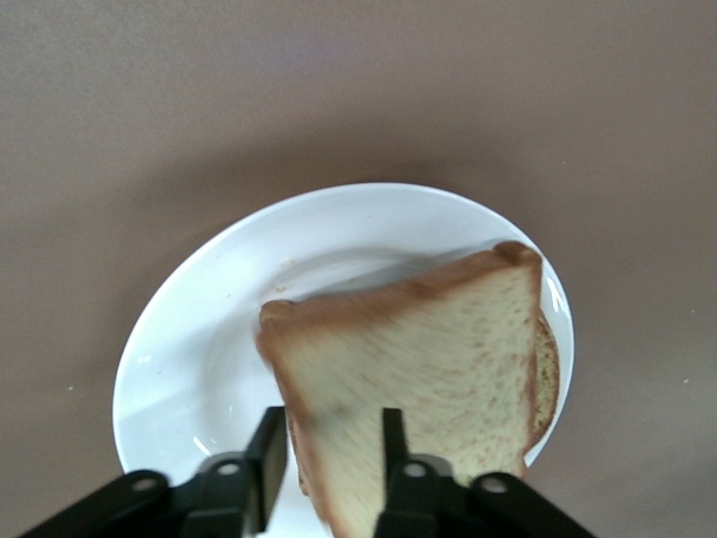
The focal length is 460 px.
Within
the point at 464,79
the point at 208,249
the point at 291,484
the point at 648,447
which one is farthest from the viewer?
the point at 648,447

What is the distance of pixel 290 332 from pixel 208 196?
0.072m

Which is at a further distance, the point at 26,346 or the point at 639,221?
the point at 639,221

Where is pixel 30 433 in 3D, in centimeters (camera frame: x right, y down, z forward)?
(-16.2, 8.1, 22.6)

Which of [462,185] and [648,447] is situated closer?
[462,185]

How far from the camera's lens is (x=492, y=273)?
19.0 centimetres

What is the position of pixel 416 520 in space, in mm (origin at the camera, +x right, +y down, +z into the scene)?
(12, 51, 92)

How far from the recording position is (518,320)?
196 millimetres

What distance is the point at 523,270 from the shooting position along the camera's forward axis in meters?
0.189

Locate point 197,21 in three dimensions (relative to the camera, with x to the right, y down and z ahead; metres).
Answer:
(-0.063, -0.097, 0.180)

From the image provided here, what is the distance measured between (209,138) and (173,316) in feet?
0.252

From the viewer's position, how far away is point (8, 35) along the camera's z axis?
0.555 feet

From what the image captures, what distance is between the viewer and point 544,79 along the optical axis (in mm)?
217

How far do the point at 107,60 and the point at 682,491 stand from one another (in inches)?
19.09

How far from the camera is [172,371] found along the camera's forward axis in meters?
0.204

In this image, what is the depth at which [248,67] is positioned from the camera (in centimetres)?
18.9

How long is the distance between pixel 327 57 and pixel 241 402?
170 millimetres

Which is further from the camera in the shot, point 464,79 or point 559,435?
point 559,435

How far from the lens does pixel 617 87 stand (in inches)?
8.92

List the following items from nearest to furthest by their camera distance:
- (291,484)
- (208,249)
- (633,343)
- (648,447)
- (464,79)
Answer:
(208,249)
(464,79)
(291,484)
(633,343)
(648,447)

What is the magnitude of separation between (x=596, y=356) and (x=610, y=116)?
14.9cm

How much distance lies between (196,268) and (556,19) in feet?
0.644

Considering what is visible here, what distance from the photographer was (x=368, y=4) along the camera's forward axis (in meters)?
0.190
